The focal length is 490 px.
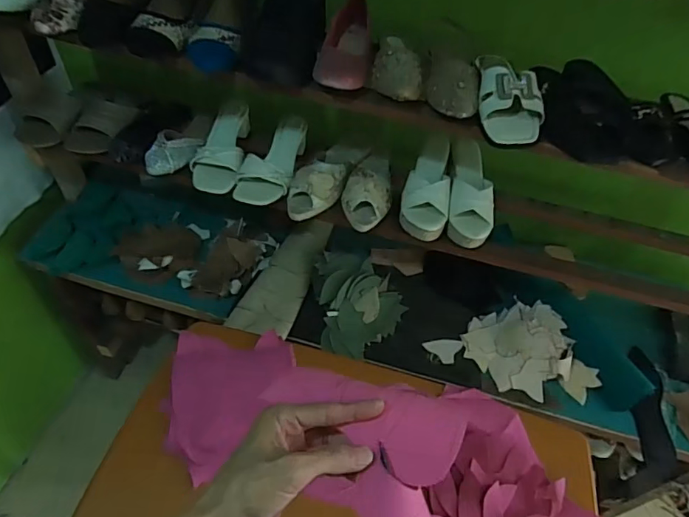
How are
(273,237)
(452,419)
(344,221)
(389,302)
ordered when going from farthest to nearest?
(273,237)
(389,302)
(344,221)
(452,419)

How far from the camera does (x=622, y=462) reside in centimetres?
126.0

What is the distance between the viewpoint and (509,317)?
1025 mm

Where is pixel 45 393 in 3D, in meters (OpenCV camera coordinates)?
(-0.833, 0.377, 1.327)

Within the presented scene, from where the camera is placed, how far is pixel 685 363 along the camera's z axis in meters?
1.018

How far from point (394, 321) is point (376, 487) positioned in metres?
0.668

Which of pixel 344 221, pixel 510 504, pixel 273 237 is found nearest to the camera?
pixel 510 504

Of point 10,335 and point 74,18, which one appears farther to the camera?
point 10,335

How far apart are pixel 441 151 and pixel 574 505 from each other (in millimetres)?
636

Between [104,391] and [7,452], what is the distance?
0.281 m

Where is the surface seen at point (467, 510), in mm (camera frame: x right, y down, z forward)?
(181, 375, 707)

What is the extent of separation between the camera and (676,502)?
1394mm

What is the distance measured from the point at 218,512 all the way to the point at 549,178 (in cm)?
95.6

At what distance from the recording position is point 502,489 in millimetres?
725

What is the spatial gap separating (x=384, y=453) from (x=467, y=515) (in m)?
0.422

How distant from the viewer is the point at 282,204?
3.015 ft

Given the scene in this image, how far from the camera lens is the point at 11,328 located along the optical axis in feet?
3.805

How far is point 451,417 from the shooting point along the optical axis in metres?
0.399

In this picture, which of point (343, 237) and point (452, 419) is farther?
point (343, 237)

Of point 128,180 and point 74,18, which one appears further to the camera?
point 128,180

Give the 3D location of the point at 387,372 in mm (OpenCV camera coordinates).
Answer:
(83, 224, 942)

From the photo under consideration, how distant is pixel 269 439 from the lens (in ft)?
1.173

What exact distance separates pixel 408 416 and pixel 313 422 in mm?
78
